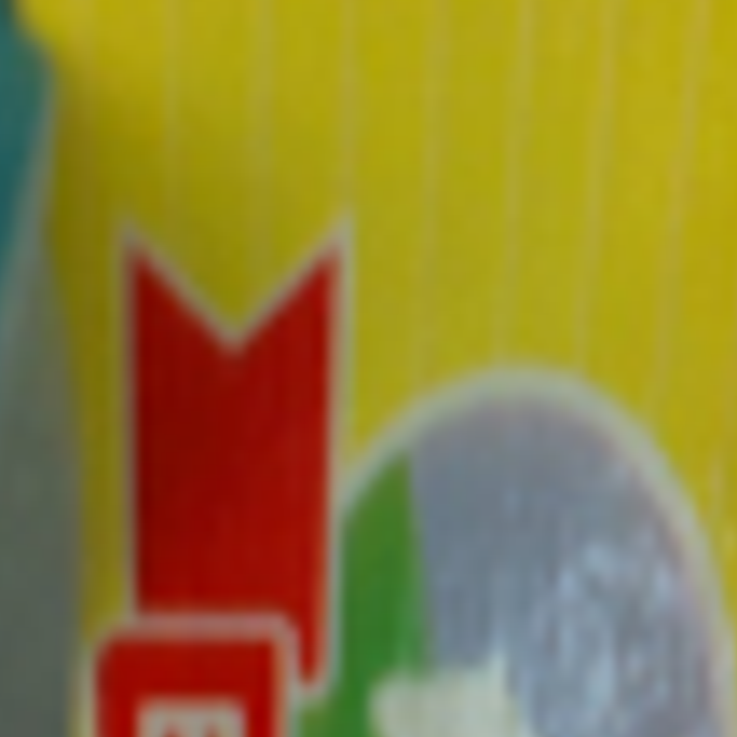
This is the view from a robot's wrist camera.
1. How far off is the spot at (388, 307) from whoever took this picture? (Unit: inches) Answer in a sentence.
Seen from the camera, the spot at (388, 307) lies at a depth of 3.1 in.
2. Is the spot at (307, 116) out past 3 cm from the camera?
yes
